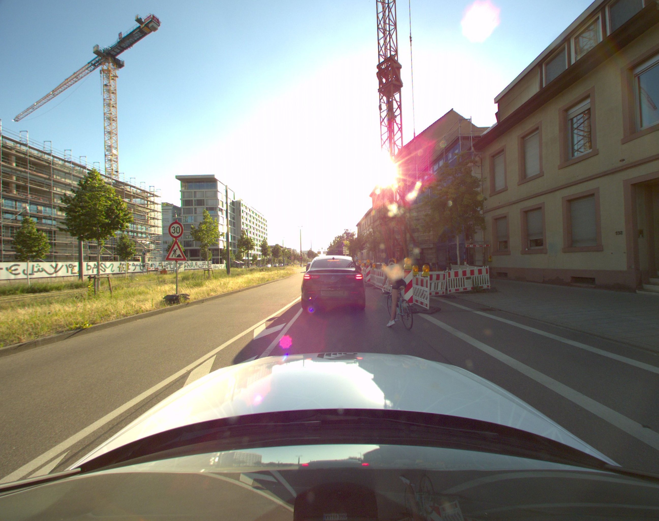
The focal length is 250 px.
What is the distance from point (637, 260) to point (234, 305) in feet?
44.9

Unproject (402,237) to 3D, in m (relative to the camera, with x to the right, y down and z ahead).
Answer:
(4.80, -1.52, 17.39)

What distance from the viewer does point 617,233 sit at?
858 centimetres

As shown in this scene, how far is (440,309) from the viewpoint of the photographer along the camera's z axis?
772 cm

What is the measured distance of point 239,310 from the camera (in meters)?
7.76

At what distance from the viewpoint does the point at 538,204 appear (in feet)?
38.6

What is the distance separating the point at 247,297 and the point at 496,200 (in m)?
14.8

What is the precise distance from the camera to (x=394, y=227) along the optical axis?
617 inches

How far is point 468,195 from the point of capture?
10615mm

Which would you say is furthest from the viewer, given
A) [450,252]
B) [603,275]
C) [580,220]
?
[450,252]

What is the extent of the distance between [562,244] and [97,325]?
1615 cm

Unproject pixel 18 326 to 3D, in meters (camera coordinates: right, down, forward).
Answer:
(-7.25, 1.52, 5.66)

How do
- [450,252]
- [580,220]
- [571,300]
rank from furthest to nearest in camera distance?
[450,252] → [580,220] → [571,300]

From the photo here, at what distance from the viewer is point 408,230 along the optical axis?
15.4 m

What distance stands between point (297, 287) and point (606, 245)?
44.1 feet

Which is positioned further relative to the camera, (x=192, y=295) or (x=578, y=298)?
(x=192, y=295)

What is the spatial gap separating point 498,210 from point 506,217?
645 millimetres

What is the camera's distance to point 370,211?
52.3m

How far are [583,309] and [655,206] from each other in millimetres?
5239

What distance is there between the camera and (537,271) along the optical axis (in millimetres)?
11905

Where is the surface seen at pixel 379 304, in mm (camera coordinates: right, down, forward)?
(1622, 1586, 8799)

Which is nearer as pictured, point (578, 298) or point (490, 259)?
point (578, 298)
